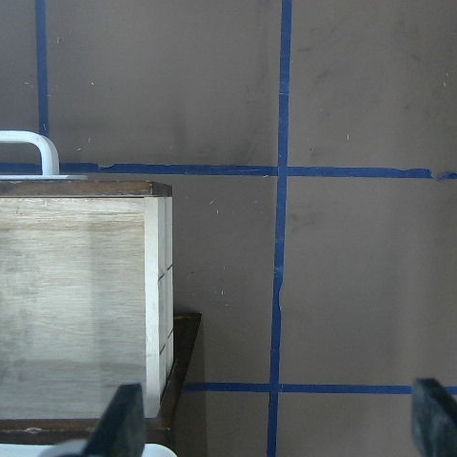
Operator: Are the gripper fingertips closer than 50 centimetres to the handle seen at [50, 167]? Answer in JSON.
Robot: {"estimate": true}
